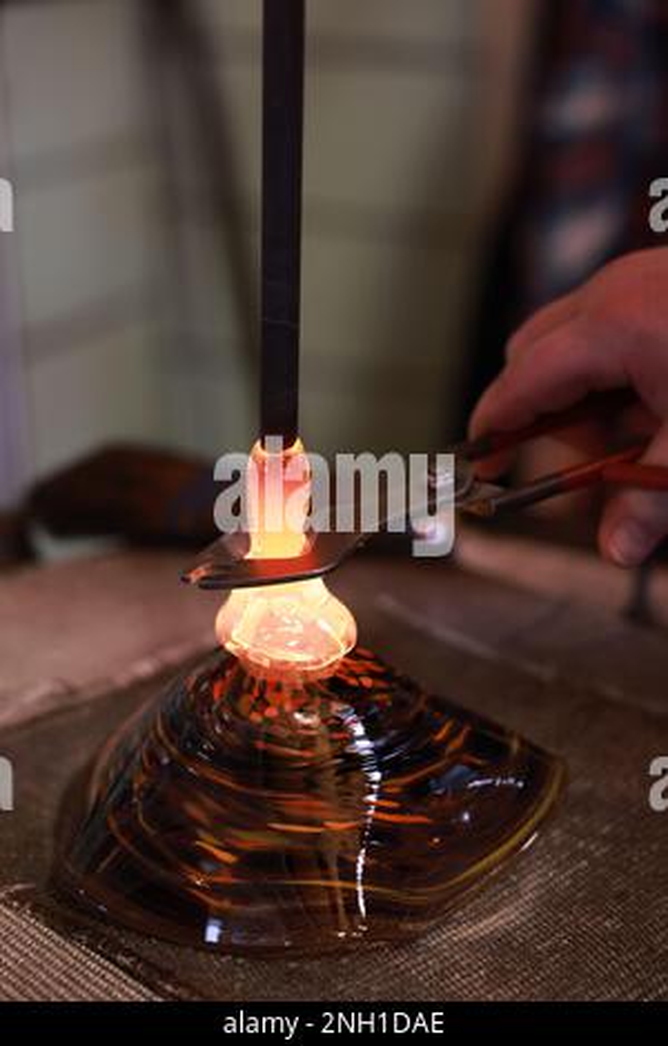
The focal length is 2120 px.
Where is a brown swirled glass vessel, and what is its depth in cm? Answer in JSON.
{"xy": [299, 808], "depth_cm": 102.9}
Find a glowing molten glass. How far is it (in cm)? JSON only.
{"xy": [290, 606], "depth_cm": 105.7}
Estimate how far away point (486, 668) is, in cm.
130.5
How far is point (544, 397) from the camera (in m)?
1.210
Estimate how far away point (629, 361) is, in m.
1.193
